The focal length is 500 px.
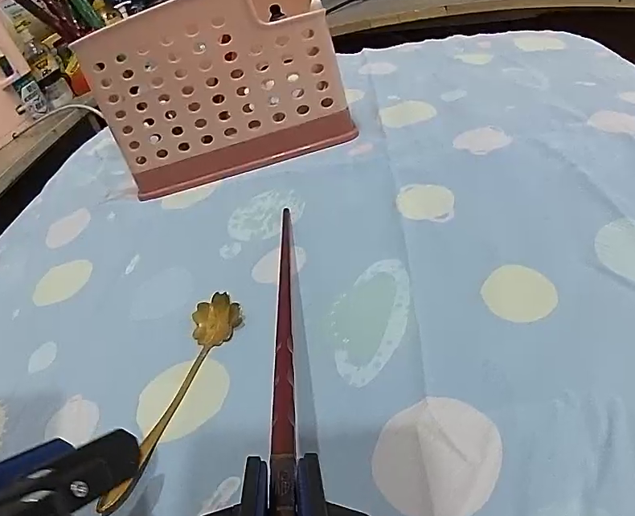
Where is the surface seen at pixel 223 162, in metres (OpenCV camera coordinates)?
(-0.071, -0.075, 0.378)

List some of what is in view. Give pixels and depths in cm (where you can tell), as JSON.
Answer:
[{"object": "dark red chopstick", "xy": [282, 357]}, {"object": "pink perforated utensil basket", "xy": [219, 91], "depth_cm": 34.9}]

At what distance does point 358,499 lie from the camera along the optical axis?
15.2cm

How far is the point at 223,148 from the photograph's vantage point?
1.223ft

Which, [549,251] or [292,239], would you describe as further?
[292,239]

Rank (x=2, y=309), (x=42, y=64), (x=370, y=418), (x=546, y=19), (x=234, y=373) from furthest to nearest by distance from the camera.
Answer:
(x=42, y=64)
(x=546, y=19)
(x=2, y=309)
(x=234, y=373)
(x=370, y=418)

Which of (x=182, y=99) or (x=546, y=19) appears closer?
(x=182, y=99)

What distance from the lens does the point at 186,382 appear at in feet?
0.710

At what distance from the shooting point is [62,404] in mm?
227

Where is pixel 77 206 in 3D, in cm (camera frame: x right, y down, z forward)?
(-21.9, -5.5, 42.3)

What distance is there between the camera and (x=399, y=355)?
19.7 cm

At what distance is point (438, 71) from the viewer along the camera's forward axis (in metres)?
0.470

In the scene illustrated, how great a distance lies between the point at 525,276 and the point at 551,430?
0.081 meters

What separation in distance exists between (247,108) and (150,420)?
0.808ft

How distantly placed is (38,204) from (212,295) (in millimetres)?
333

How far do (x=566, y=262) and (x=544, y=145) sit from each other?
0.399 ft

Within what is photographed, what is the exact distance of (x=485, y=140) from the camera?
32.2 cm

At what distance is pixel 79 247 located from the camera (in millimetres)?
364
